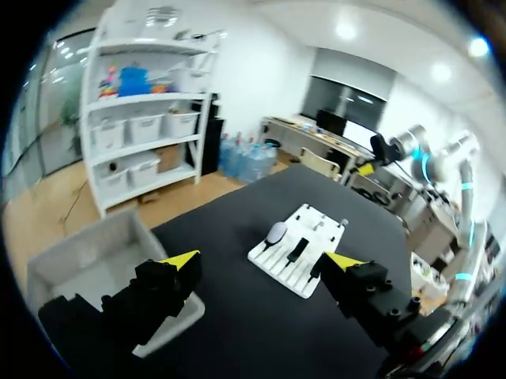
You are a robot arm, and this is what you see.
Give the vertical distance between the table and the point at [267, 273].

Its height is 0.0 cm.

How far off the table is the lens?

It's 28.8 cm up.

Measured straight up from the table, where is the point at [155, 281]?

Its height is 21.3 cm.

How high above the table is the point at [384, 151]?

It's 27.3 cm up.

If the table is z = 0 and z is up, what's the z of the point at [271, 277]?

Its height is 0.0 cm.

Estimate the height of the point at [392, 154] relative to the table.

It's 27.4 cm up.

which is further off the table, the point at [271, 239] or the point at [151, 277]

It's the point at [151, 277].

